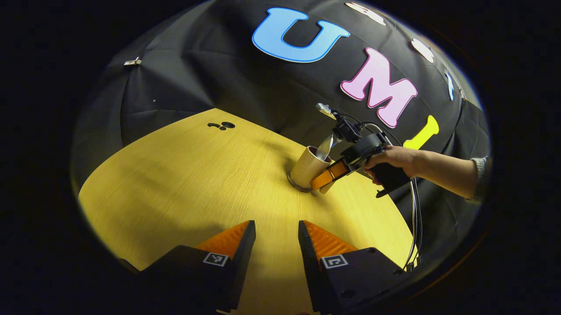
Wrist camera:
Along the camera's viewing axis, the tan paper cup at (307, 168) is 34.0 cm out.
The point at (238, 264) is at a depth of 6.6 cm.
The round coaster at (294, 185) is at a depth of 35.8 cm.
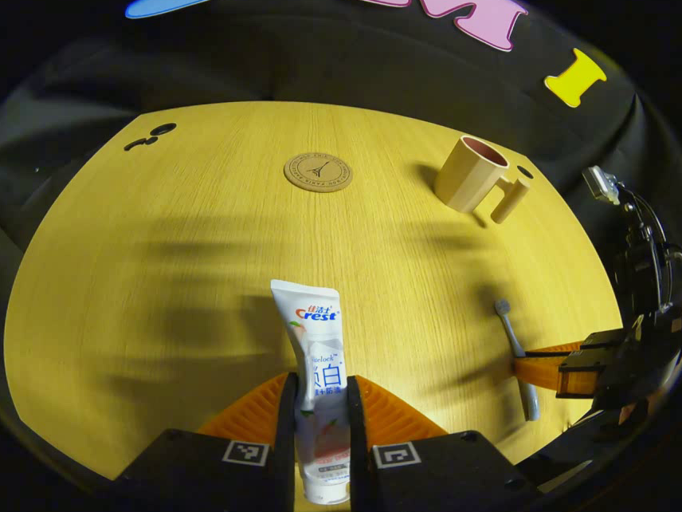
Along the camera's viewing axis, the coaster at (318, 171) is 32.4 cm out.
The point at (315, 264) is at a depth of 23.6 cm.
The table at (135, 254) is at a depth of 19.5 cm.
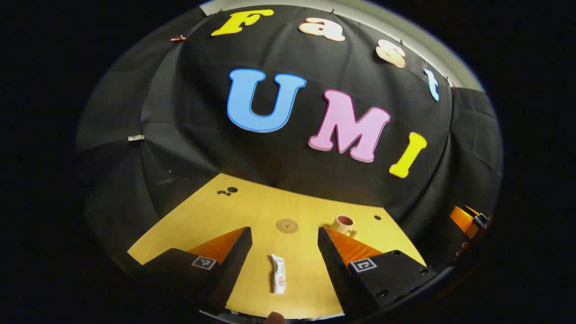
Along the camera's viewing axis, the beige cup at (343, 223) is 49.2 cm out.
The round brown coaster at (287, 226) is at a depth of 51.9 cm.
The wooden desktop at (270, 211) is at a depth of 57.9 cm.
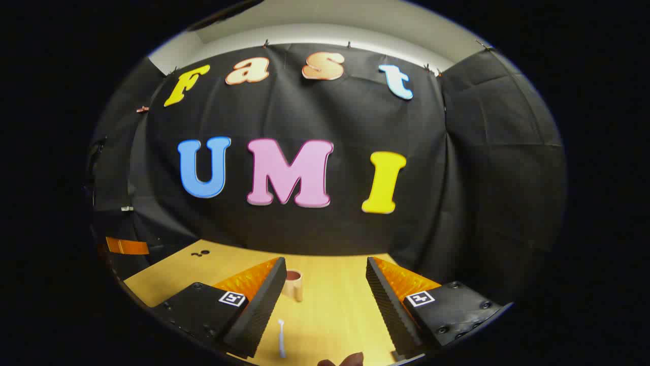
Along the camera's viewing axis, the point at (354, 97) is 62.0 cm out.
The point at (388, 245) is at a depth of 77.8 cm.
The cup at (293, 284) is at a depth of 41.1 cm.
